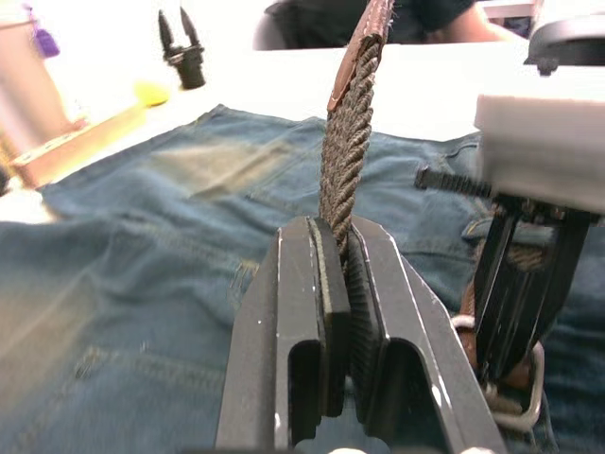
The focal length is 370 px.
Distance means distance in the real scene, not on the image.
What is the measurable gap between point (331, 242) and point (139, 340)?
0.212 meters

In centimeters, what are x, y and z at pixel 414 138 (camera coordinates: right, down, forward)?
(12.4, -9.4, 40.4)

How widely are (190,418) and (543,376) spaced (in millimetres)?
173

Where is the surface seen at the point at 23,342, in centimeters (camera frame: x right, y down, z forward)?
(-19.6, 8.4, 26.2)

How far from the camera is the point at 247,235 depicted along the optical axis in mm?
298

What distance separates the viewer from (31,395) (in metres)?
0.225

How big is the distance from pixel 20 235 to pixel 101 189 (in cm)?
9.4

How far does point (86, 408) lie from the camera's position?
0.693ft

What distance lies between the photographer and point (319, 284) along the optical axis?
6.7 cm

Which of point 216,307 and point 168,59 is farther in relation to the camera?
point 168,59

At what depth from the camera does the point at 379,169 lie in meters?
0.361

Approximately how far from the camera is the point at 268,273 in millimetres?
70

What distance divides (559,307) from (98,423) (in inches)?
9.09

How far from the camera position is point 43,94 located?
49.4 centimetres

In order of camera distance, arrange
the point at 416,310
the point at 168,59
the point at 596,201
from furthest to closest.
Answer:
1. the point at 168,59
2. the point at 596,201
3. the point at 416,310

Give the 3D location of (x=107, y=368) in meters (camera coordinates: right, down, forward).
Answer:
(-0.119, 0.089, 0.229)

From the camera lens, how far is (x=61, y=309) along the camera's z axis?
278mm

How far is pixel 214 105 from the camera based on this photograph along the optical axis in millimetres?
611

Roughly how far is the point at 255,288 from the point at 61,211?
1.287 ft

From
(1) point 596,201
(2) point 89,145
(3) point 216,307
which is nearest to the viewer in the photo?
(1) point 596,201

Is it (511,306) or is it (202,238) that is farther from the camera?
(202,238)

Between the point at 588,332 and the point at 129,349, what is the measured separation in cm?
26.2
